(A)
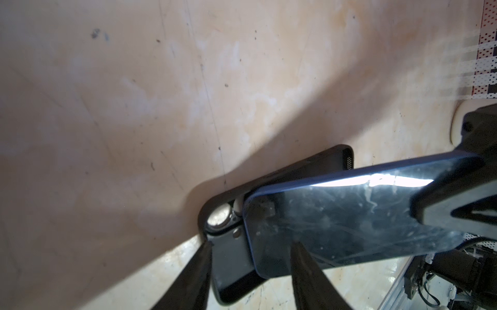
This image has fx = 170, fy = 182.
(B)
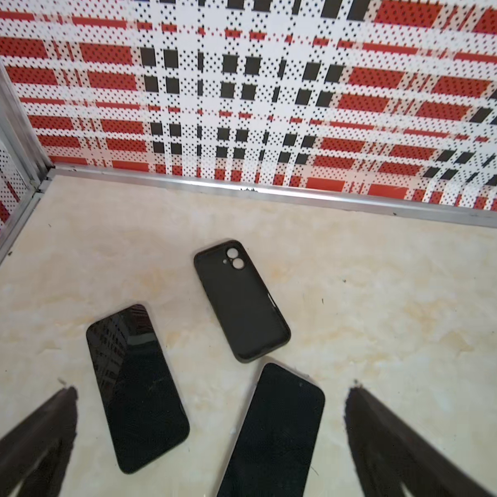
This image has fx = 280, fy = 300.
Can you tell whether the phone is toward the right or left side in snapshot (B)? left
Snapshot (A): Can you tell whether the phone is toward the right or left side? right
